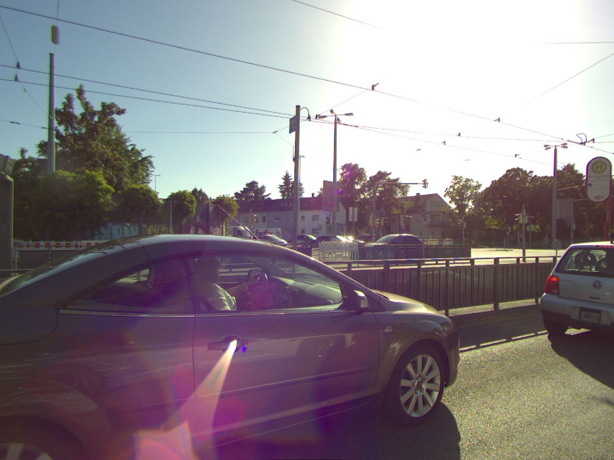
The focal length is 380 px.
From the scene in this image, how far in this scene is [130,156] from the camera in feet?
161

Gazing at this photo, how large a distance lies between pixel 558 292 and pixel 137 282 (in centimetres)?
578

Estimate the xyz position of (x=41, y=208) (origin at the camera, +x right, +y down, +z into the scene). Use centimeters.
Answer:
(-1343, -105, 1918)

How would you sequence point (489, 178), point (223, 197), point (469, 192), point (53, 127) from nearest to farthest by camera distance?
point (53, 127), point (223, 197), point (489, 178), point (469, 192)

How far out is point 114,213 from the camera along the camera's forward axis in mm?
21742

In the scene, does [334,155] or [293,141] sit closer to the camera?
[293,141]

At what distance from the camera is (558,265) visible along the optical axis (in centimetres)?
573

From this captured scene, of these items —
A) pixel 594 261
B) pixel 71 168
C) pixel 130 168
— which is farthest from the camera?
pixel 130 168

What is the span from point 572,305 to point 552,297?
291 millimetres

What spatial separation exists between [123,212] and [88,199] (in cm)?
204

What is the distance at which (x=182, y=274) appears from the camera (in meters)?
2.83

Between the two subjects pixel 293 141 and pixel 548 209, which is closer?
pixel 293 141

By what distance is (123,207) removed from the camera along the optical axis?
2170cm

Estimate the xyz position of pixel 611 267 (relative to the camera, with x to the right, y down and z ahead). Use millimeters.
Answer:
(4143, 489, 5103)

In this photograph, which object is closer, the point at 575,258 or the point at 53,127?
the point at 575,258

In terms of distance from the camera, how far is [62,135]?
23.4 meters

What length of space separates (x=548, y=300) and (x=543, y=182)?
6697 centimetres

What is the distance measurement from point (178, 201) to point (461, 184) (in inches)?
2456

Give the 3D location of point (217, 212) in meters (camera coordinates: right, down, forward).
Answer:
(-6.97, -1.28, 29.56)

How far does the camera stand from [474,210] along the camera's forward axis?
218 feet

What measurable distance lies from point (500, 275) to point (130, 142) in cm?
4941

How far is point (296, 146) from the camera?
5.10 m

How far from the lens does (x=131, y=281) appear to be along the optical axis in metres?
3.26
